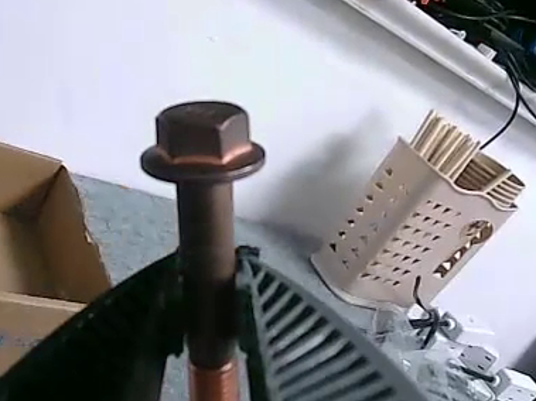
1. Report the longest visible dimension of the beige slotted holder.
23.1 centimeters
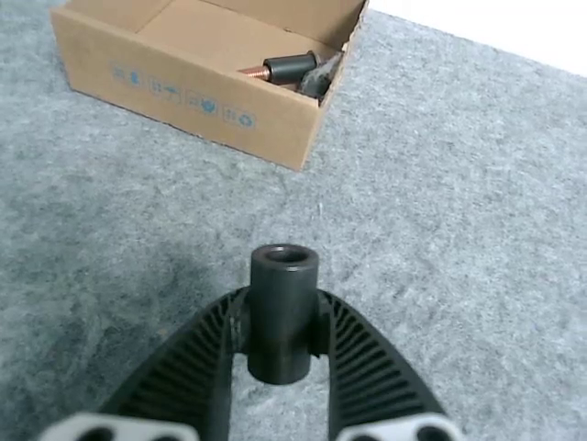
2. Report the longest visible dimension of the black sleeve.
4.0 centimeters
